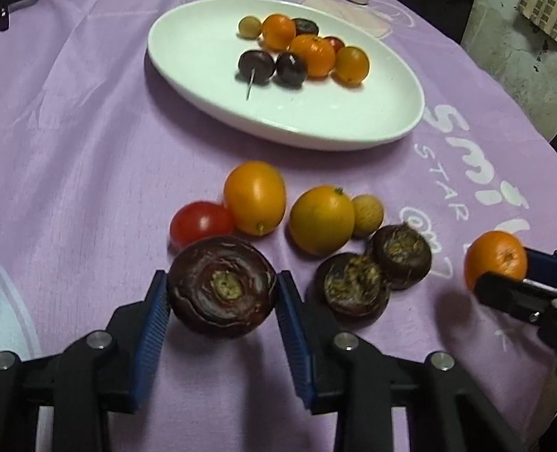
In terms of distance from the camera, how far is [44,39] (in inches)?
10.29

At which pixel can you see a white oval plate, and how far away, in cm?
(356,121), 26.2 cm

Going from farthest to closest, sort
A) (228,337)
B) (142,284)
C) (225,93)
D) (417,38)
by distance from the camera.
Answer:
(417,38) → (225,93) → (142,284) → (228,337)

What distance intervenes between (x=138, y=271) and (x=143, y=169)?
0.227 feet

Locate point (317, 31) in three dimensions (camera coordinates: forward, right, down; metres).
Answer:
(0.319, 0.051, -0.211)

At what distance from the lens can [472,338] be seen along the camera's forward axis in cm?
17.9

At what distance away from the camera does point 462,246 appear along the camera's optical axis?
222 mm

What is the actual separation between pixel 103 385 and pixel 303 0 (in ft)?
1.879

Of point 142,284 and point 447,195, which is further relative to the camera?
point 447,195

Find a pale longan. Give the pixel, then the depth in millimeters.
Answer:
(368,216), 190 millimeters

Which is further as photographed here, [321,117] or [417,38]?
[417,38]

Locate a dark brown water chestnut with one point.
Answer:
[221,287]

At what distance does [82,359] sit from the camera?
0.214 ft

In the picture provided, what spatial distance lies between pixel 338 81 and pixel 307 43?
0.050m

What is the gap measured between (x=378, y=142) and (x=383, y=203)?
0.043 metres

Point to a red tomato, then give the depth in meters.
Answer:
[201,221], 0.153 meters

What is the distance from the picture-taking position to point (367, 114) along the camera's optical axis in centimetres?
27.4

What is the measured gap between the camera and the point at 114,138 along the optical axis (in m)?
0.191

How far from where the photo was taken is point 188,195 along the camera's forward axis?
7.45 inches

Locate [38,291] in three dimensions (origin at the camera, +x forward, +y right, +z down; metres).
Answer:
(0.129, -0.115, 0.036)

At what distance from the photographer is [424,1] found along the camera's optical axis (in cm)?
115.3
